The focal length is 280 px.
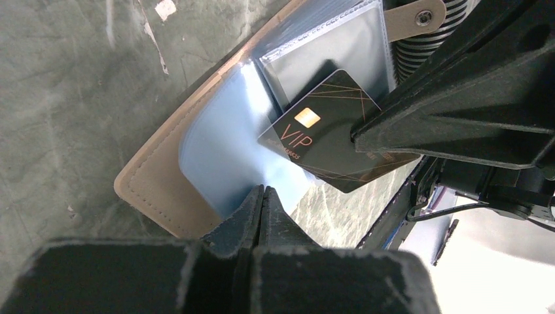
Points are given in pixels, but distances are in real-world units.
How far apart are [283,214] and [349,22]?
0.088 meters

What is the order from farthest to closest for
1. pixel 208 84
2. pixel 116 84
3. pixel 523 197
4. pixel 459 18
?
1. pixel 523 197
2. pixel 459 18
3. pixel 208 84
4. pixel 116 84

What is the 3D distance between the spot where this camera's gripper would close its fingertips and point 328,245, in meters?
0.128

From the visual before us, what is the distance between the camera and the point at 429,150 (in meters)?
0.141

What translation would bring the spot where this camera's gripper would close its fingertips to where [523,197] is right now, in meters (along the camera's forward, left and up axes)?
(0.204, -0.318, -0.031)

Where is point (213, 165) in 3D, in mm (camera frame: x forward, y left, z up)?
(127, 28, -3)

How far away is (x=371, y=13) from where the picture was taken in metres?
0.127

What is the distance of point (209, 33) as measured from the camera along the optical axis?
110 millimetres

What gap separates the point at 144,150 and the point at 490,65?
5.12 inches

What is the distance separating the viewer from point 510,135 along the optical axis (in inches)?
5.17

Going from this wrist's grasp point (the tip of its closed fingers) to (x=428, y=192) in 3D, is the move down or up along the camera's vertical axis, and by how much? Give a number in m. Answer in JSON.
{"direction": "down", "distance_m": 0.034}

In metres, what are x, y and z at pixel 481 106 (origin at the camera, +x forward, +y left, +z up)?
(0.121, -0.088, 0.022)

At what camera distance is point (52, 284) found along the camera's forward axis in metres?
0.031

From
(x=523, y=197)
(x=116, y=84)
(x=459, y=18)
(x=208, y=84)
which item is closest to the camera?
(x=116, y=84)

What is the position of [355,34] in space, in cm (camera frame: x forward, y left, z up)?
(12.8, -3.6, 5.7)

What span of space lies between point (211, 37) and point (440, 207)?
1.868 ft

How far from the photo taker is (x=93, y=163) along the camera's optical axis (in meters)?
0.093

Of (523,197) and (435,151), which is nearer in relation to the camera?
(435,151)

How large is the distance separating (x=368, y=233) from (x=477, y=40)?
0.813 feet

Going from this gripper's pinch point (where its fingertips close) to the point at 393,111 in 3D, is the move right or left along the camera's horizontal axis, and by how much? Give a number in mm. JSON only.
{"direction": "right", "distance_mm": 60}

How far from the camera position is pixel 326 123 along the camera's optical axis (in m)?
0.141

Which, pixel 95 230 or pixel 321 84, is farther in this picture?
pixel 321 84

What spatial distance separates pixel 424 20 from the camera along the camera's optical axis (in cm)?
18.0

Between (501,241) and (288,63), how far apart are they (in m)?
1.170

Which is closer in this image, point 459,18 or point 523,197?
point 459,18

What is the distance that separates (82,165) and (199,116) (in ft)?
0.147

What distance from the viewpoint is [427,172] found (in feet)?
1.316
